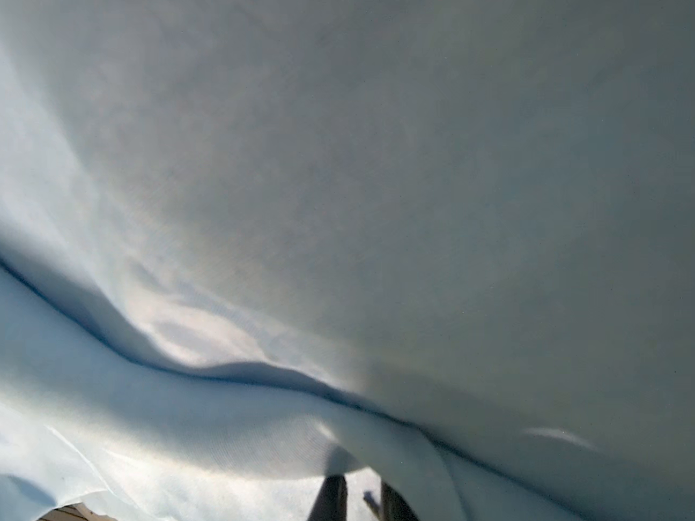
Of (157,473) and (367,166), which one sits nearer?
(367,166)

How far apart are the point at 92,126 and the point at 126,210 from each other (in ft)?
0.053

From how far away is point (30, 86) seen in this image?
7.7cm

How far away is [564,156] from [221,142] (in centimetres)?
5.6

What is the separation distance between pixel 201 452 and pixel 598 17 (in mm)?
118

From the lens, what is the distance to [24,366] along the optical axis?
106 mm

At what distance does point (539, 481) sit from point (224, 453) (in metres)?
0.077

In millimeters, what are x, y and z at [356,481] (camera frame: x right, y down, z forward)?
(2, 53, 89)

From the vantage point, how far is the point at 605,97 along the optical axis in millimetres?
48

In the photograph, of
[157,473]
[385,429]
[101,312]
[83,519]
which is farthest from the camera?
[83,519]

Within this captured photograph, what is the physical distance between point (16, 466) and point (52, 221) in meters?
0.163

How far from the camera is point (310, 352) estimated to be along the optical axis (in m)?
0.085

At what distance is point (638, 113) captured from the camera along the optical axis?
0.047 m

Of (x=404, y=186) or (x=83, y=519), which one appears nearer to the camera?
(x=404, y=186)

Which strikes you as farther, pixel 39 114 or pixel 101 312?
pixel 101 312

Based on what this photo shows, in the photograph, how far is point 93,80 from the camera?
0.230ft

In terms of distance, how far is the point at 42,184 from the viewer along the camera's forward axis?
0.090 metres

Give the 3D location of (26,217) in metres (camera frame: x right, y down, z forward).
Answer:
(-0.085, -0.010, 0.100)

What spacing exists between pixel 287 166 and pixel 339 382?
4.8cm

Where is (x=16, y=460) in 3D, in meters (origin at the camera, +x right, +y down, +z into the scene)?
(-0.160, 0.091, 0.177)

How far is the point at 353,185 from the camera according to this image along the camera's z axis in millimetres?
63

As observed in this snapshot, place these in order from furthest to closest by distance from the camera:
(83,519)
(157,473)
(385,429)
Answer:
1. (83,519)
2. (157,473)
3. (385,429)

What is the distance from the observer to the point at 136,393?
0.104 m
